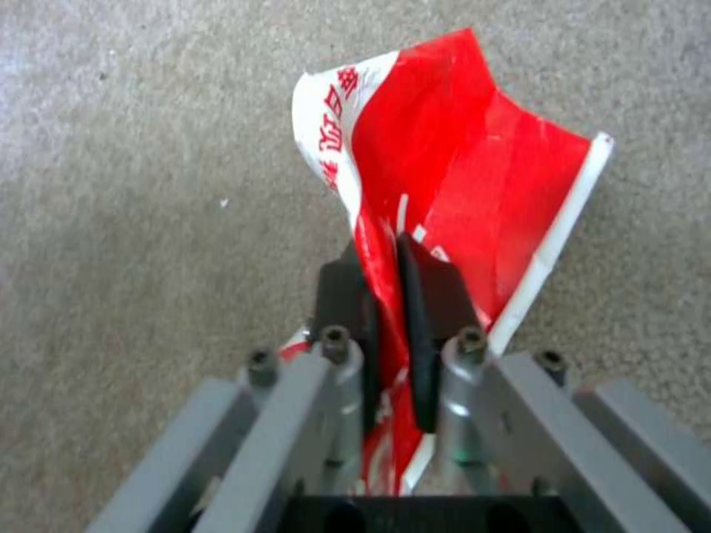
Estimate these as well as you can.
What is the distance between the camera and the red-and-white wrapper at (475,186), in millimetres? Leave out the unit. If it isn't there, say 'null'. 138
